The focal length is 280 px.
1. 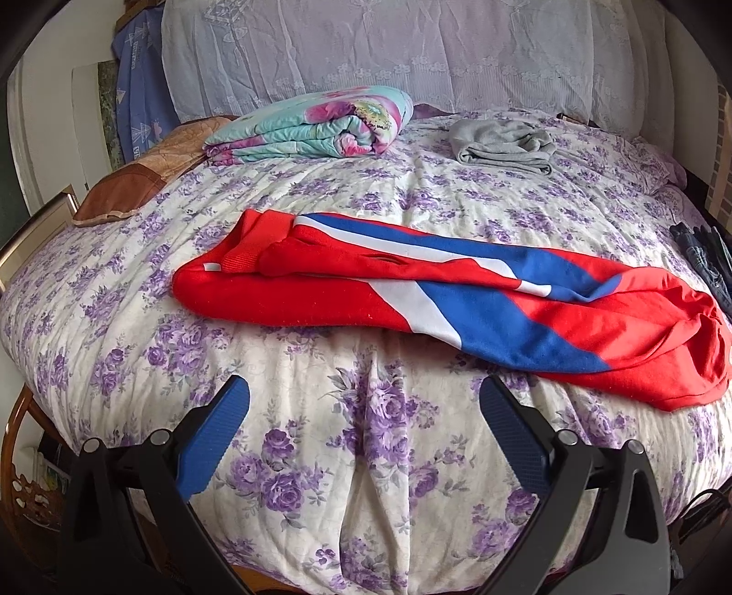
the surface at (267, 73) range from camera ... 673 millimeters
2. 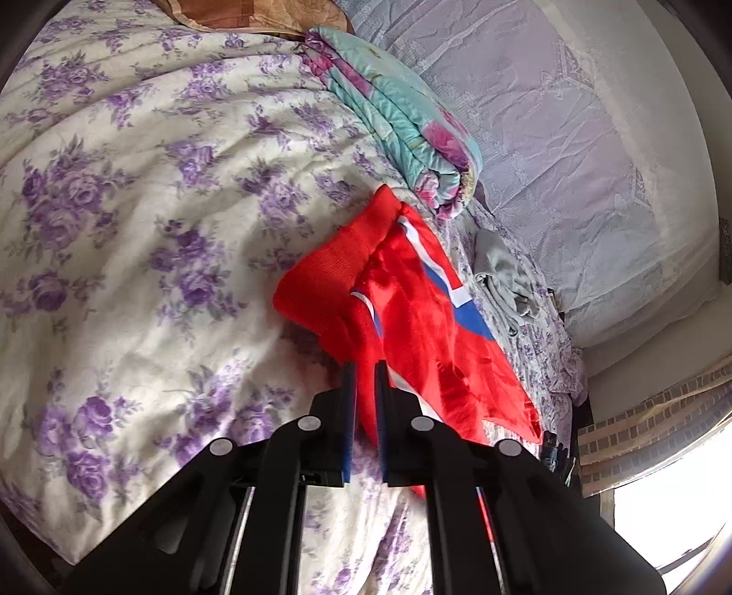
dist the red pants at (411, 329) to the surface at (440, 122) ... 408 millimeters
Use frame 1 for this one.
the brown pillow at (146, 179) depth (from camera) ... 433 millimeters
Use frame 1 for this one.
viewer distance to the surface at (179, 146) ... 542 millimeters
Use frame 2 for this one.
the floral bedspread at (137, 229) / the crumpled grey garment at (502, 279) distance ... 653 millimeters
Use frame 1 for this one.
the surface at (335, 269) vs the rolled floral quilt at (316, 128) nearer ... The surface at (335, 269)
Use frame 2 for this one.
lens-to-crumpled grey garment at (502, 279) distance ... 593 millimeters
